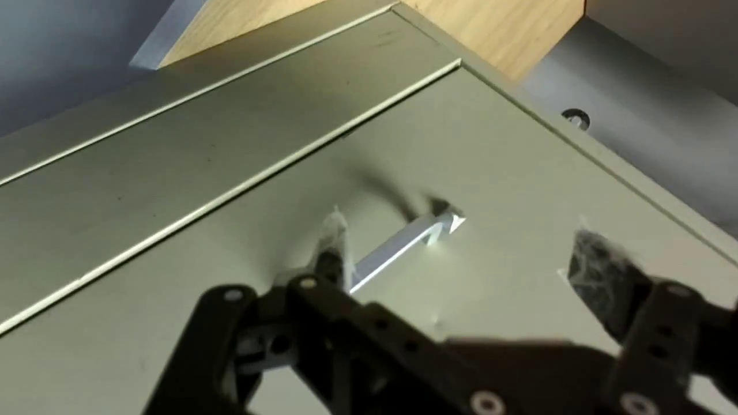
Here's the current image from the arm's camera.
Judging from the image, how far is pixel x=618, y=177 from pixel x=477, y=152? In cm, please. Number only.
9.5
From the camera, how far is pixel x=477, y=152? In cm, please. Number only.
28.9
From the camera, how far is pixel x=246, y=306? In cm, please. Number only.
10.5
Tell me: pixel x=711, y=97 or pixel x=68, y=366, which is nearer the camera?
pixel x=68, y=366
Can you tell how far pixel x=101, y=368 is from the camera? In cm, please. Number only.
20.2
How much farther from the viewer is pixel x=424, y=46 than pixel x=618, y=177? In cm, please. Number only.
5.7
